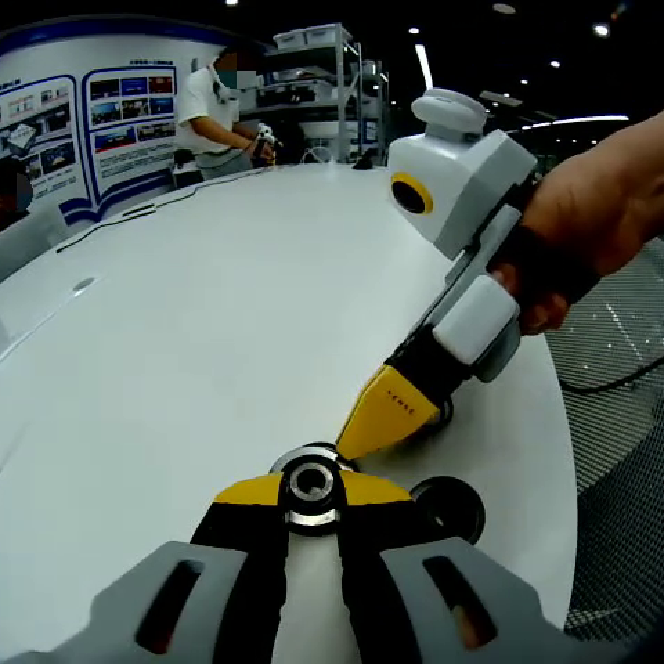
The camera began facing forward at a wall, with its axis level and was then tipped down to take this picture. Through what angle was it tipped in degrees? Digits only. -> 38
